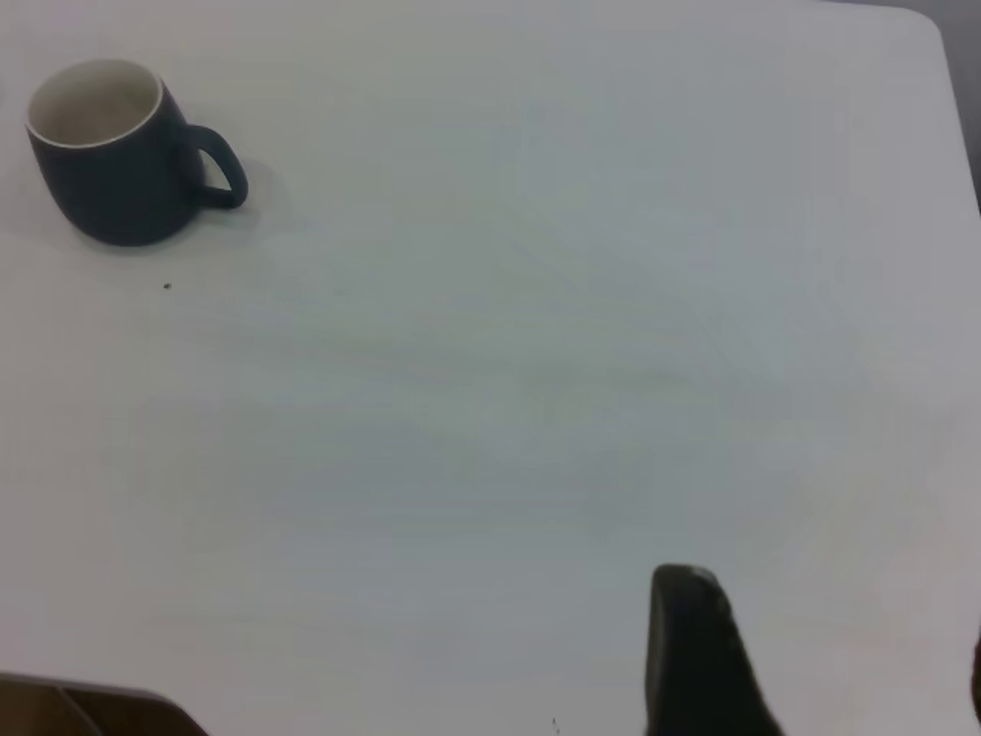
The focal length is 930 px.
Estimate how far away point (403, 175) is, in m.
0.64
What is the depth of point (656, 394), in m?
0.54
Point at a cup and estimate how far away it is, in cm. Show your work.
Pixel: (114, 144)
Edges: (46, 183), (185, 123)
Size in the image = √((185 - 46)² + (183 - 123)²) = 151 px
Physical size ≈ 8.9 cm
Depth = focal length × physical size / size in the image = 930 × 8.9 / 151 = 54.8 cm
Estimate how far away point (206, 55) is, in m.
0.71
